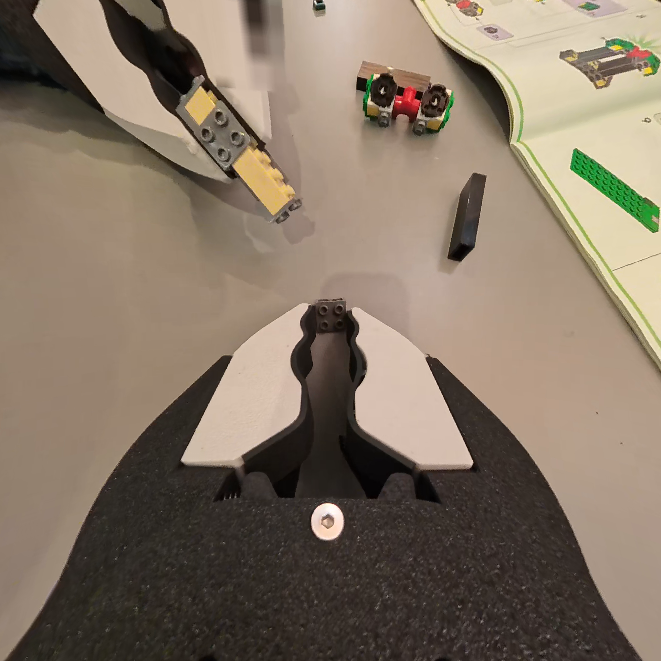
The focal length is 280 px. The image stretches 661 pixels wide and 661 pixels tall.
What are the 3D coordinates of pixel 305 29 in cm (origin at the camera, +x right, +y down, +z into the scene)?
(-1.9, -22.9, 21.1)

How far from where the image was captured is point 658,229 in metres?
0.17

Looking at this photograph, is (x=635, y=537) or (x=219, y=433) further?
(x=635, y=537)

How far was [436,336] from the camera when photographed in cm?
14.9

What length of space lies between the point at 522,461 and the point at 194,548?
6.9cm

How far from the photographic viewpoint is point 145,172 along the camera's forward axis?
0.568 feet

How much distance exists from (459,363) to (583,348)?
0.225 ft

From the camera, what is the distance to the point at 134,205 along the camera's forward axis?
16.7cm

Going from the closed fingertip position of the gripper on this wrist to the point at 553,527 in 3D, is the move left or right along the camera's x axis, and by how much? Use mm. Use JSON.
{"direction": "right", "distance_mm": 42}

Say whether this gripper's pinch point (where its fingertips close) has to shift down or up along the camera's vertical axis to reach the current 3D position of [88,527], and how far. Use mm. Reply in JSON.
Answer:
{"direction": "down", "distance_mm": 46}

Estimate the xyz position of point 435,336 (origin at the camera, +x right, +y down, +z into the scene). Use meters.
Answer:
(0.056, 0.003, 0.149)

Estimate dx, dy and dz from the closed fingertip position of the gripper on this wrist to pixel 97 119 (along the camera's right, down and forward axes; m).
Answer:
(-0.154, -0.130, 0.040)

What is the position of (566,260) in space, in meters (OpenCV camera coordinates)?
(0.139, -0.041, 0.163)

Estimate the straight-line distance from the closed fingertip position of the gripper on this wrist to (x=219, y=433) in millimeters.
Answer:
87

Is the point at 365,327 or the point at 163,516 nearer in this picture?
the point at 163,516

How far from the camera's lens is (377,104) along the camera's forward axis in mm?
171

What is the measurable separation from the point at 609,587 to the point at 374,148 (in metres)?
0.26

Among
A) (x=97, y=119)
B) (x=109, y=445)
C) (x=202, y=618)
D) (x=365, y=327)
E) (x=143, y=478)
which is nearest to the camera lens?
(x=202, y=618)

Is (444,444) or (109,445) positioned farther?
(109,445)

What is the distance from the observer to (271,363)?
0.09m

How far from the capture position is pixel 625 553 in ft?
0.41

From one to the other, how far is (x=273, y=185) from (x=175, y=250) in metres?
0.08

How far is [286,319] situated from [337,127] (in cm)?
15.2

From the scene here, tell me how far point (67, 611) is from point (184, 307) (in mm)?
128

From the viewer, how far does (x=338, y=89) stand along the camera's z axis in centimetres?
19.5

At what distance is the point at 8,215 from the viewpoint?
163 millimetres

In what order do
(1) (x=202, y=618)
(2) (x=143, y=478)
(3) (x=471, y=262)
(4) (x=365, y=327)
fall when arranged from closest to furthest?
1. (1) (x=202, y=618)
2. (2) (x=143, y=478)
3. (4) (x=365, y=327)
4. (3) (x=471, y=262)
